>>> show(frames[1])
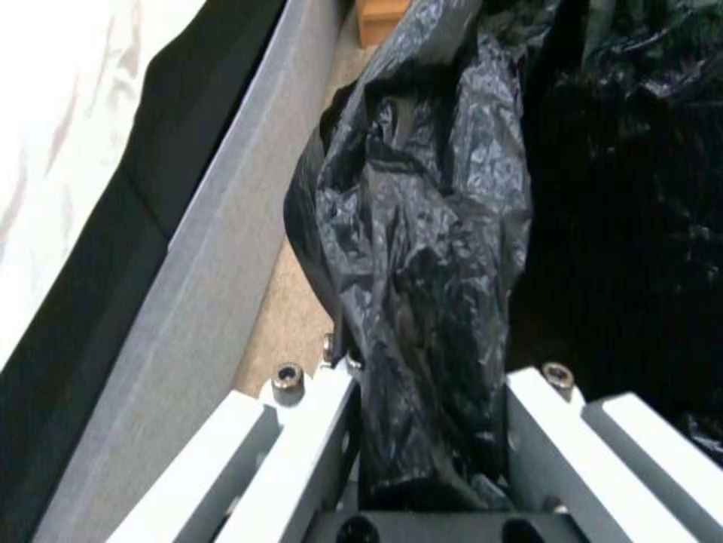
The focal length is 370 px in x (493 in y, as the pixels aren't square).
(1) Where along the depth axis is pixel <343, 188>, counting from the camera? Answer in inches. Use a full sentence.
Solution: The image puts pixel <343, 188> at a depth of 4.4 inches.
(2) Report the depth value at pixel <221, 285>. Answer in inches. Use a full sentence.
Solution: The estimated depth of pixel <221, 285> from the camera is 20.2 inches.
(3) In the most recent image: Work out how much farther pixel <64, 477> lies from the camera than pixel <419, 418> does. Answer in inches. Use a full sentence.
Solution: The depth of pixel <64, 477> minus the depth of pixel <419, 418> comes out to 9.8 inches.
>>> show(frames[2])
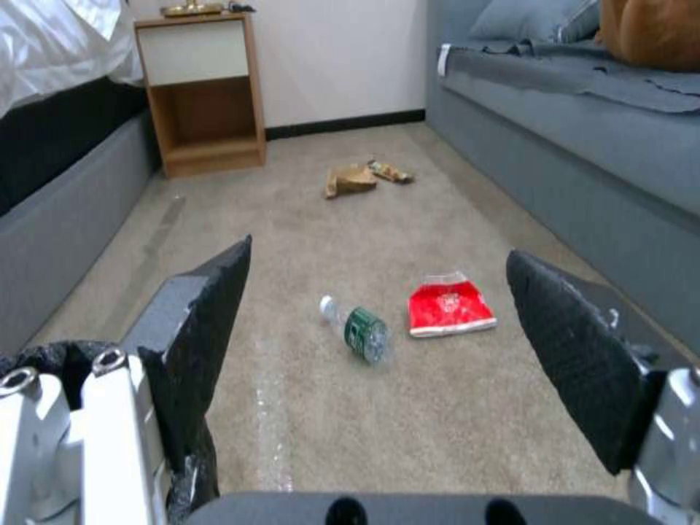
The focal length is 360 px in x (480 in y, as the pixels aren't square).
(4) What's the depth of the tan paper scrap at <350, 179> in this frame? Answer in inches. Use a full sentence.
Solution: In camera coordinates, the tan paper scrap at <350, 179> has a depth of 47.3 inches.
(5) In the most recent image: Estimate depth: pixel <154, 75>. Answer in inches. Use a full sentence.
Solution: Seen from the camera, pixel <154, 75> lies at a depth of 52.1 inches.
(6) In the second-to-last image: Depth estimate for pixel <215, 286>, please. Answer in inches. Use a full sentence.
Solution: The camera sees pixel <215, 286> at a depth of 19.6 inches.
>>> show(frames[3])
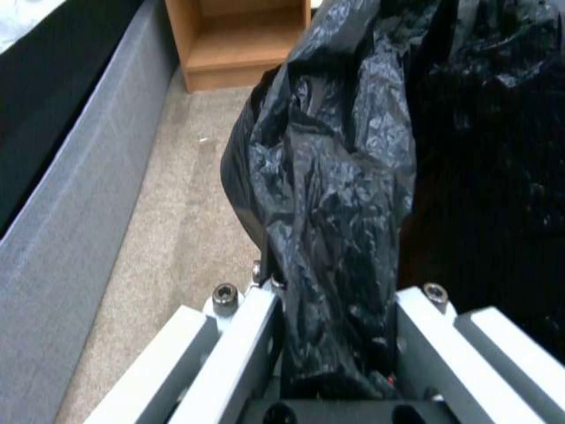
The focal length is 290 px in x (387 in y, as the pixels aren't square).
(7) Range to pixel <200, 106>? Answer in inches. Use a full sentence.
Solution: The camera sees pixel <200, 106> at a depth of 35.2 inches.
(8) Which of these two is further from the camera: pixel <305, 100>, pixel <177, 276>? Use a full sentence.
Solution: Looking at pixel <305, 100> and pixel <177, 276>, the one further back is pixel <177, 276>.
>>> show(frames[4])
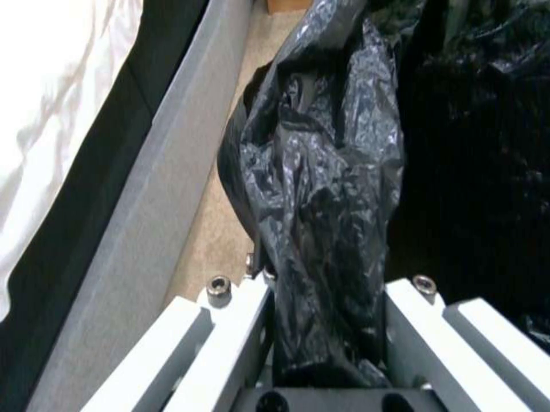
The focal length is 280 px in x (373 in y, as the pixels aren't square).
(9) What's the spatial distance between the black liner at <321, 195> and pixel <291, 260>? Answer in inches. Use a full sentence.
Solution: The segment joining the black liner at <321, 195> and pixel <291, 260> has a length of 0.7 inches.
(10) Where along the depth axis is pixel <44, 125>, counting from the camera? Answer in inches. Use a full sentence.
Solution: From the viewpoint of this photo, pixel <44, 125> is 10.9 inches away.
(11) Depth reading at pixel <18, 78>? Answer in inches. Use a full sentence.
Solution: In this image, the depth of pixel <18, 78> is roughly 9.9 inches.
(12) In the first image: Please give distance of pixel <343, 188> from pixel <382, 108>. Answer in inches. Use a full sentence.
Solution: The direct distance between pixel <343, 188> and pixel <382, 108> works out to 0.8 inches.
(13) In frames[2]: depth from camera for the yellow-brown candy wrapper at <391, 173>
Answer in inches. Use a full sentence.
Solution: Looking through the camera, the yellow-brown candy wrapper at <391, 173> is about 52.1 inches away.
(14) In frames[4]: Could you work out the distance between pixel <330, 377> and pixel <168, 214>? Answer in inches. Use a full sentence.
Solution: From pixel <330, 377> to pixel <168, 214> it is 20.0 inches.
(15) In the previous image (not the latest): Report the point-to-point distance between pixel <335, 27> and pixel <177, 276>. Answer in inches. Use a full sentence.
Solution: The distance of pixel <335, 27> from pixel <177, 276> is about 21.0 inches.
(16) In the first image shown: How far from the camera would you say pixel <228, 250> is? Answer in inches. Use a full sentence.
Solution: The depth of pixel <228, 250> is 20.5 inches.
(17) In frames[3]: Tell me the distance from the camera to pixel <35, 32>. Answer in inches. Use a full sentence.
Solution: The distance from the camera to pixel <35, 32> is 18.6 inches.
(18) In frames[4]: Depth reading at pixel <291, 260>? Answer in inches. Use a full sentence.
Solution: Along the camera's viewing axis, pixel <291, 260> is 3.6 inches out.
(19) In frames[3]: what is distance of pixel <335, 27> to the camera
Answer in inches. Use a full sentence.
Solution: Measured from the camera, pixel <335, 27> is 4.8 inches away.
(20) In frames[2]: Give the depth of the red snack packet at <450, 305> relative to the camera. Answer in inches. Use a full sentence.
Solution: As far as I can tell, the red snack packet at <450, 305> is 28.0 inches from the camera.
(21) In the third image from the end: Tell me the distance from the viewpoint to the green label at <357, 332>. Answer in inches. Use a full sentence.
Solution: The green label at <357, 332> is at a depth of 25.0 inches.
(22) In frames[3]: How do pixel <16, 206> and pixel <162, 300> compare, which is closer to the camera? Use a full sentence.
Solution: Comparing pixel <16, 206> and pixel <162, 300>, the smaller distance from the camera belongs to pixel <16, 206>.
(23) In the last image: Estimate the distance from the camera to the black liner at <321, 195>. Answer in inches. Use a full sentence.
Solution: The black liner at <321, 195> has a depth from the camera of 3.7 inches.
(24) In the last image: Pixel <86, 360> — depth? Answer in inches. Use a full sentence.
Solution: The z-distance from the camera to pixel <86, 360> is 14.6 inches.
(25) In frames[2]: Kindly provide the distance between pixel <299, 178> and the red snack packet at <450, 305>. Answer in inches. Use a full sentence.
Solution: The distance from pixel <299, 178> to the red snack packet at <450, 305> is 32.8 inches.
